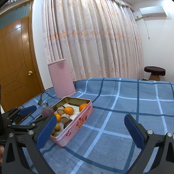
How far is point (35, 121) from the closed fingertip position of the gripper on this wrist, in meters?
0.112

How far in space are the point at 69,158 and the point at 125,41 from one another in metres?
2.073

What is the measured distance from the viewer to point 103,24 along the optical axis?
1133 mm

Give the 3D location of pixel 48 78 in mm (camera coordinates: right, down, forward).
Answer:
(-563, -127, 1100)

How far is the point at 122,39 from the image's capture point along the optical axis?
144.1 cm

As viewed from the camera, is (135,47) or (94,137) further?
(135,47)

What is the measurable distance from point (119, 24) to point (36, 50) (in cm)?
168.8

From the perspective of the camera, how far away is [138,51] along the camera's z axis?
5.845 feet

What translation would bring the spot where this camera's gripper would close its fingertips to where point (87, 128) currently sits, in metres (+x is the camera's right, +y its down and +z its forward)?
(-0.003, 0.089, 0.116)

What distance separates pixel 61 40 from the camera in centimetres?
96.5

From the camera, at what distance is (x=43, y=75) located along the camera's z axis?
3.459 feet

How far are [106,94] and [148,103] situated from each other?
8.67 inches

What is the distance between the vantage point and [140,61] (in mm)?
1925

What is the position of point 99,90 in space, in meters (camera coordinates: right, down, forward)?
(0.072, 0.018, 0.462)

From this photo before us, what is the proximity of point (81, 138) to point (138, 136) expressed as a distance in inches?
7.51

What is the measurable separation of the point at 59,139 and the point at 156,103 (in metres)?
0.390

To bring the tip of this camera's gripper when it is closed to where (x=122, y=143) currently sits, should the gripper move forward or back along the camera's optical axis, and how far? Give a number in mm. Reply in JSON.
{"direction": "forward", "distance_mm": 33}

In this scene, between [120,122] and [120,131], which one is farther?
[120,122]

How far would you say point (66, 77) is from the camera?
1.551ft

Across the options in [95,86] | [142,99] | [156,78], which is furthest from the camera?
[156,78]

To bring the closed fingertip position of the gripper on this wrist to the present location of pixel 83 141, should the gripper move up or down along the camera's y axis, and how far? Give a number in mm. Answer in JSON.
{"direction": "down", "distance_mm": 110}

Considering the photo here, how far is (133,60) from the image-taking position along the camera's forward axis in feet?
5.883

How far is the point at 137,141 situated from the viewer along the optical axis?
60 millimetres

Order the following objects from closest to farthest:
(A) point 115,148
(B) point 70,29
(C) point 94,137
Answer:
(A) point 115,148 → (C) point 94,137 → (B) point 70,29

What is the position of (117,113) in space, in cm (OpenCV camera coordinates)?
(11.1, 9.7, 27.7)

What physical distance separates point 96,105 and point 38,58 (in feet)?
3.481

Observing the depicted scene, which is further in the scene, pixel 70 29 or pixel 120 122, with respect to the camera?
pixel 70 29
